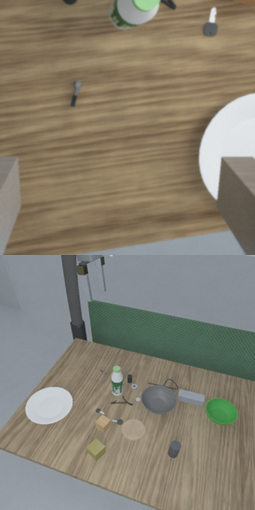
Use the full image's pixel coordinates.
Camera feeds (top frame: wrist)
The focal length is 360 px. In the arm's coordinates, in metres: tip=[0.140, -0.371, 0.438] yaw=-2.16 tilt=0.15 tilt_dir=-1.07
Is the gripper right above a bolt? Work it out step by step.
Bolt: at (75, 92)
Where the gripper would land: (82, 89)
Error right in the image ≈ -0.011 m
Error up in the image ≈ -0.004 m
Image right, in the arm's axes = (cos(yaw), sin(yaw)) = (cos(-2.16), sin(-2.16)) = (-0.556, -0.831)
Image up, in the arm's axes = (-sin(yaw), cos(yaw)) = (0.831, -0.556)
Move = error right × image right + error up × image up = -0.011 × (-0.556, -0.831) + (-0.004) × (0.831, -0.556) = (0.003, 0.011) m
New position = tip + move = (0.140, -0.371) + (0.003, 0.011) = (0.143, -0.360) m
Length of the move = √(0.003² + 0.011²) = 0.011 m
Lined up (within 0.02 m)? 0.011 < 0.02, so yes
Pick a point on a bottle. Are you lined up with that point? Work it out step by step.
Bottle: at (135, 5)
Where the gripper would land: (82, 89)
Error right in the image ≈ 0.054 m
Error up in the image ≈ 0.108 m
Image right, in the arm's axes = (cos(yaw), sin(yaw)) = (cos(-2.16), sin(-2.16)) = (-0.556, -0.831)
Image up, in the arm's axes = (-sin(yaw), cos(yaw)) = (0.831, -0.556)
Move = error right × image right + error up × image up = 0.054 × (-0.556, -0.831) + 0.108 × (0.831, -0.556) = (0.060, -0.105) m
New position = tip + move = (0.140, -0.371) + (0.060, -0.105) = (0.200, -0.476) m
Length of the move = √(0.060² + (-0.105)²) = 0.121 m
Lined up (within 0.02 m)? 0.121 ≥ 0.02, so no
